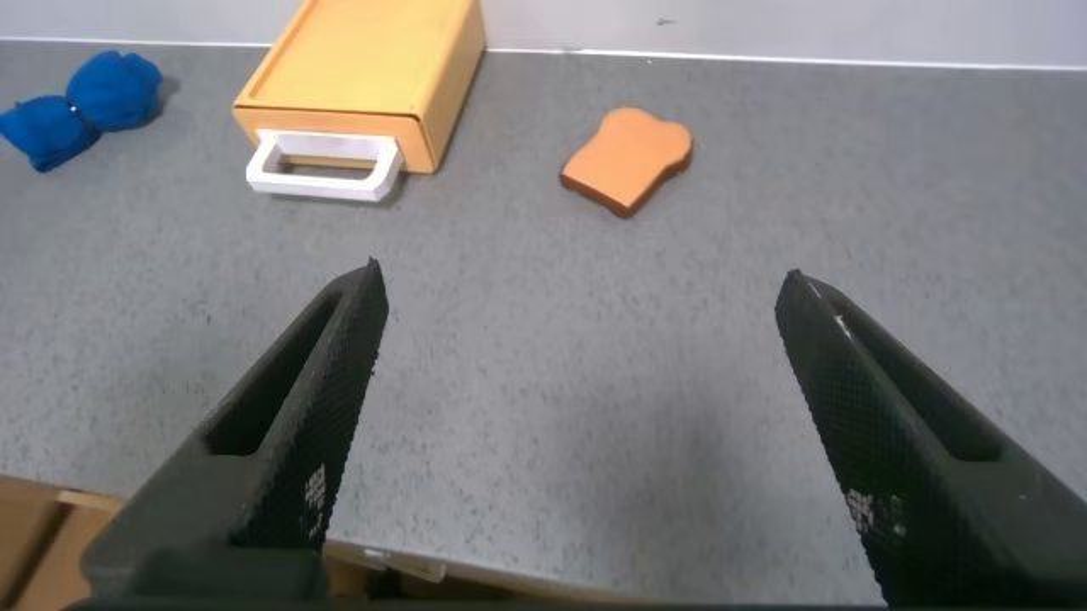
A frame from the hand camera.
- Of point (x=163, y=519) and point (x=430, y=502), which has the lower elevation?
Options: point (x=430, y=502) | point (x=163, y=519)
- point (x=430, y=502)
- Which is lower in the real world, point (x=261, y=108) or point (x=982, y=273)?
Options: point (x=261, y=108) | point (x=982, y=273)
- point (x=982, y=273)
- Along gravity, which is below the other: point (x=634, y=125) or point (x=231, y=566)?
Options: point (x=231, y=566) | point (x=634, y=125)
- point (x=634, y=125)
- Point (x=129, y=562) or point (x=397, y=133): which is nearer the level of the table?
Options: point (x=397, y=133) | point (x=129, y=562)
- point (x=397, y=133)
